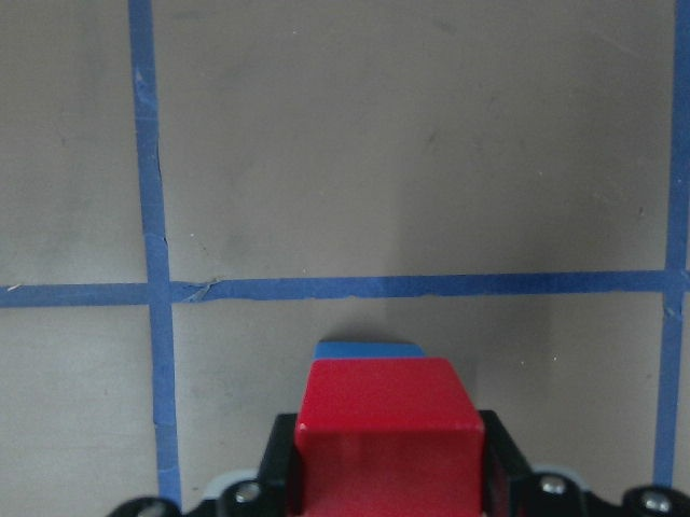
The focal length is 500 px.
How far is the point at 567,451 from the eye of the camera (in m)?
0.239

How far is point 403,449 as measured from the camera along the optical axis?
13.7cm

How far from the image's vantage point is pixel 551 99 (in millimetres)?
220

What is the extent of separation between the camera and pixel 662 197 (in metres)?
0.226

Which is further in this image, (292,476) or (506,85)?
(506,85)

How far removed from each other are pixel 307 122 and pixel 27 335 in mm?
159

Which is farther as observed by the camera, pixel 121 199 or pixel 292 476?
pixel 121 199

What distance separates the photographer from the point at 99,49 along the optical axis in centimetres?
21.3

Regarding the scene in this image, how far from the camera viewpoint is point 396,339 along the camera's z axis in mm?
230

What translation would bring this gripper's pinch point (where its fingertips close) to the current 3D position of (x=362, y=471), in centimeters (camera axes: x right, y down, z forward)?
(-0.8, 0.1, -2.3)

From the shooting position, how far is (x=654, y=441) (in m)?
0.239

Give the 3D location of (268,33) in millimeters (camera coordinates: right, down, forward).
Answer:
(-33, -96, 214)

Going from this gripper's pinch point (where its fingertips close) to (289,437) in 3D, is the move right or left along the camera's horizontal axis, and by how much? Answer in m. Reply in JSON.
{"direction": "left", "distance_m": 0.028}

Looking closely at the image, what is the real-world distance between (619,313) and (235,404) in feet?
0.599

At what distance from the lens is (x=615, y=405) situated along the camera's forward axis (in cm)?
23.7

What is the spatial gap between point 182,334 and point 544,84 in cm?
19.6

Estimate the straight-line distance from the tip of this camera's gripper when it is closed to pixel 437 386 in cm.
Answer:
2.4

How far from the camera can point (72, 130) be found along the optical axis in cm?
21.6

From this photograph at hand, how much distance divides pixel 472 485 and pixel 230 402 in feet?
0.423

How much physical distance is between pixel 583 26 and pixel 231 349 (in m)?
0.212

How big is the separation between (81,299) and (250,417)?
0.093 metres

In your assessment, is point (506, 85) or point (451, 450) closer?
point (451, 450)

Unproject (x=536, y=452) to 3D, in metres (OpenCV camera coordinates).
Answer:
(0.090, 0.093, 0.238)

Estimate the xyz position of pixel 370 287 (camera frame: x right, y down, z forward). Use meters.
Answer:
(0.010, 0.013, 0.227)

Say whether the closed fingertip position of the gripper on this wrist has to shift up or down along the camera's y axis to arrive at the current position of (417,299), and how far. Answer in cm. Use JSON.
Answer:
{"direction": "up", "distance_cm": 3.9}
